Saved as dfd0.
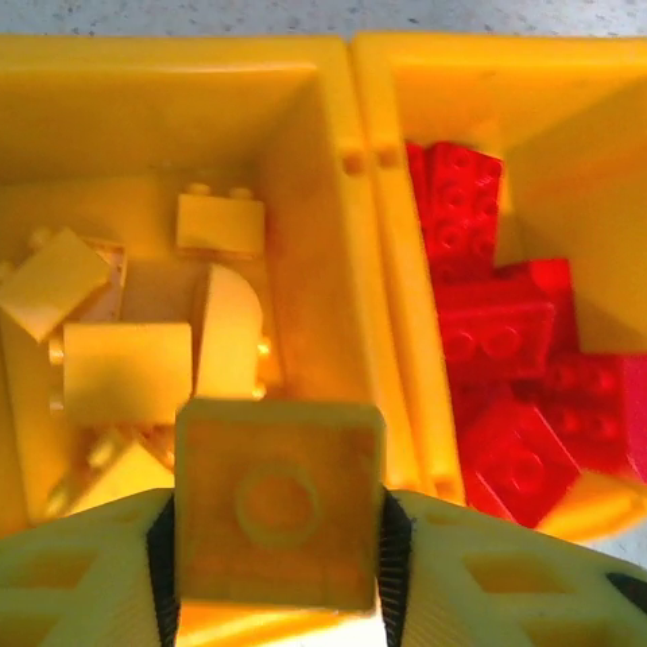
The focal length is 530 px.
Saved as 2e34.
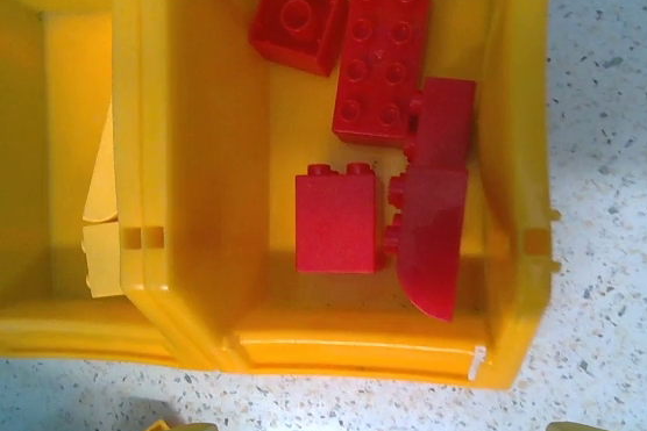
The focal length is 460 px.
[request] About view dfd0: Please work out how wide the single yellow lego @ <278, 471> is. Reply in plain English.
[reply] In reality, the single yellow lego @ <278, 471> is 3.1 centimetres wide.
